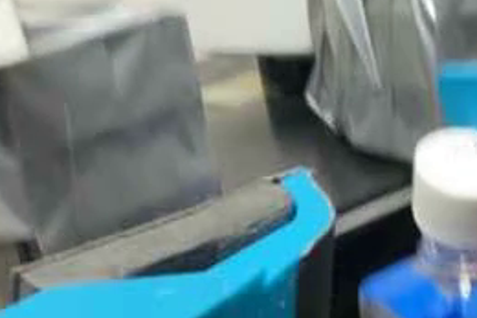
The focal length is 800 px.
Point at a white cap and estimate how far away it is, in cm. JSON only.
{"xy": [468, 186], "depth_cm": 28.6}
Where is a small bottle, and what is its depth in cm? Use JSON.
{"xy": [457, 261], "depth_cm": 30.6}
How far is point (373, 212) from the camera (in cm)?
40.1
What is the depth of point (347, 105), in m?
0.466
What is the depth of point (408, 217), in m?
0.408
